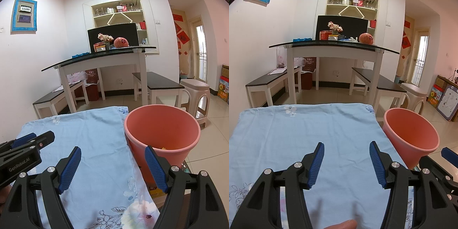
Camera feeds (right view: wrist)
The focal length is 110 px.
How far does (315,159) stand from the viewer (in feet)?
0.29

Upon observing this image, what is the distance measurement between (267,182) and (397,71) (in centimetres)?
357.1

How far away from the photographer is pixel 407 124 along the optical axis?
402 millimetres

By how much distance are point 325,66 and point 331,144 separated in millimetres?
1761

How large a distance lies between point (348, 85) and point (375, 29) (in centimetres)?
117.6

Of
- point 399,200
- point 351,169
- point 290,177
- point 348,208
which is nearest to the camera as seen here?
point 399,200

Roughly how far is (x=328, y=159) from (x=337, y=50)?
62.7 centimetres

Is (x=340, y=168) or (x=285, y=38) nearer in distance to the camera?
(x=340, y=168)

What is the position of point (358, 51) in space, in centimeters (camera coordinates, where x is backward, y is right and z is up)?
(-60.4, 9.5, 40.2)

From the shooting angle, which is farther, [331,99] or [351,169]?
[331,99]

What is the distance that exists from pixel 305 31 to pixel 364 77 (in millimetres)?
1343

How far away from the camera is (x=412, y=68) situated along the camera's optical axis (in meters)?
2.67

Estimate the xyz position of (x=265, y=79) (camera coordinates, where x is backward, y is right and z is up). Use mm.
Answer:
(-819, -769, 340)

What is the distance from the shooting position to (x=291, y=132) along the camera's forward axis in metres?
0.28

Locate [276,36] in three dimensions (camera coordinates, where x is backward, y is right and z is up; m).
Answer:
(-0.973, -0.929, 1.069)

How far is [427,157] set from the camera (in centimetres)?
9.4

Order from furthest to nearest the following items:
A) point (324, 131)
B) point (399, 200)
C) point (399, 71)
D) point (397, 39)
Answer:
point (399, 71)
point (397, 39)
point (324, 131)
point (399, 200)

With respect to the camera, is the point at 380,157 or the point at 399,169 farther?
the point at 380,157

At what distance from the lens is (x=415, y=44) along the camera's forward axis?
223.6 cm

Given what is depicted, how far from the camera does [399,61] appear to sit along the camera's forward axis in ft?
8.85

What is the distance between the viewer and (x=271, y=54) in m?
1.04

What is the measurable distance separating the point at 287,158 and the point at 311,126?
0.13m

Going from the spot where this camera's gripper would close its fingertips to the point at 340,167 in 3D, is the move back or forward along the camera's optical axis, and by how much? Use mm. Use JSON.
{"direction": "forward", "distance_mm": 85}

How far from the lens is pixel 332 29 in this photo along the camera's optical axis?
1.08m

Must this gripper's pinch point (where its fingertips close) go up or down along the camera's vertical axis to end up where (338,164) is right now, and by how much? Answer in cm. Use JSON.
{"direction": "down", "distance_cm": 7.3}

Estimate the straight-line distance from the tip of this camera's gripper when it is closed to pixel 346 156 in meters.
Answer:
0.13

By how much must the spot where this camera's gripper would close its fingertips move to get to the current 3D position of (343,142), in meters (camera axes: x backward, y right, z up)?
(-0.148, -0.004, -0.036)
